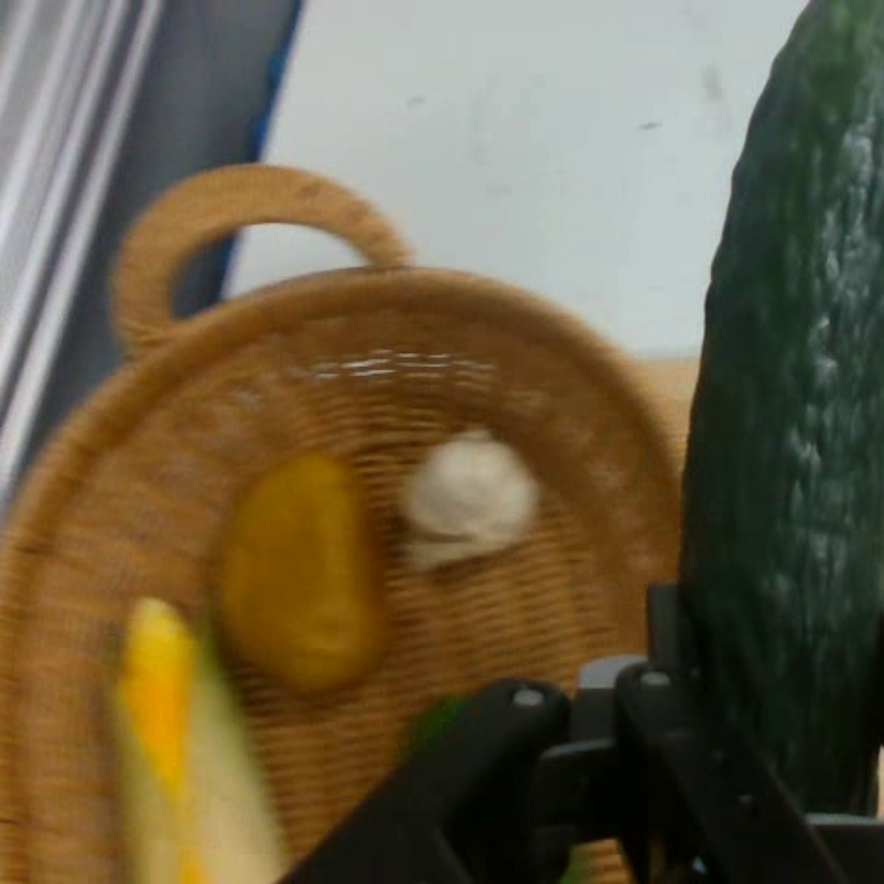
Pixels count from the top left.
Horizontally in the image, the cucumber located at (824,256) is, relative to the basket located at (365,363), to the right.
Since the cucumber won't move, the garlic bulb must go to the right in the image to meet it.
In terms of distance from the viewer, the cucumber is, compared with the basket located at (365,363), closer.
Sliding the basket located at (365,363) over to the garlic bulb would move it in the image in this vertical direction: down.
